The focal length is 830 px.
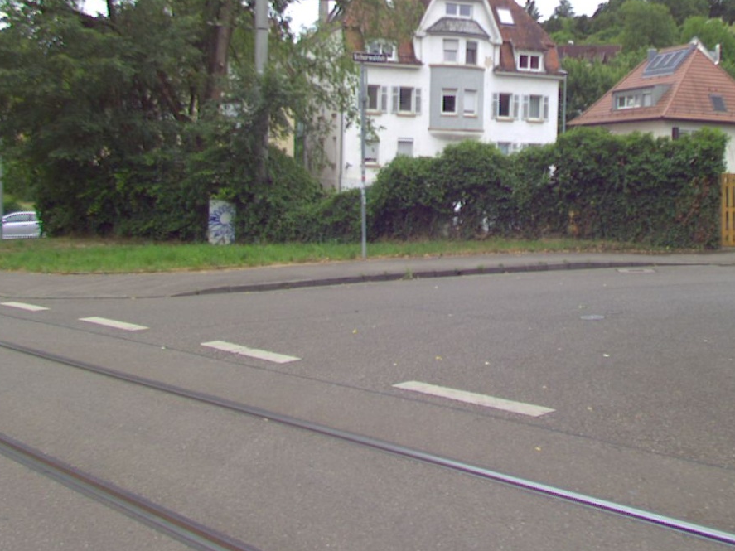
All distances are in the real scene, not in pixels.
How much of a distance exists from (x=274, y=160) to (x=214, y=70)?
210 inches

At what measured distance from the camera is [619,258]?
17.8m

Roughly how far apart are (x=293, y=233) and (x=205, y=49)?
9.13 meters

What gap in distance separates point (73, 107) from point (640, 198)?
14735mm

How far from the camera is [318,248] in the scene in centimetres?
1964

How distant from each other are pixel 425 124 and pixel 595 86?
25.3m

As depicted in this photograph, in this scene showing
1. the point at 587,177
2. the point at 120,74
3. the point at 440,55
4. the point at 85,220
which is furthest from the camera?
the point at 440,55

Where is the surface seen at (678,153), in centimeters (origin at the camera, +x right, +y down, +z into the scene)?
(740, -281, 1897)

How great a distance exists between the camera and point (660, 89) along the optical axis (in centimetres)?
5632

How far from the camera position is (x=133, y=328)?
1041 cm

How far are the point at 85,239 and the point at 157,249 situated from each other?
6.91 meters

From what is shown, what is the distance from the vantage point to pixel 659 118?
53680 millimetres

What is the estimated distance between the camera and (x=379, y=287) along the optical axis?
14598 millimetres

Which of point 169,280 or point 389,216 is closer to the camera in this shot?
point 169,280

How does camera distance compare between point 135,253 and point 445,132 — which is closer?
point 135,253

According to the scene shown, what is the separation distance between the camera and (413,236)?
20351 millimetres

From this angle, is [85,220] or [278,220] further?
[85,220]

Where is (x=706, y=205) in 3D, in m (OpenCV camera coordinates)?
(8.04, -1.58, 18.96)

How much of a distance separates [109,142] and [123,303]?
11269 millimetres

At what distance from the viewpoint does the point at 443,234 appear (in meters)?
20.1

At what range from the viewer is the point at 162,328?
33.5ft

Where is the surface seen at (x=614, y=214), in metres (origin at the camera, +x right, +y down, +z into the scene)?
(5.94, -1.42, 19.37)

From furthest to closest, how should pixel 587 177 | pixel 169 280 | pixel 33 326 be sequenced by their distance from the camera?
pixel 587 177
pixel 169 280
pixel 33 326
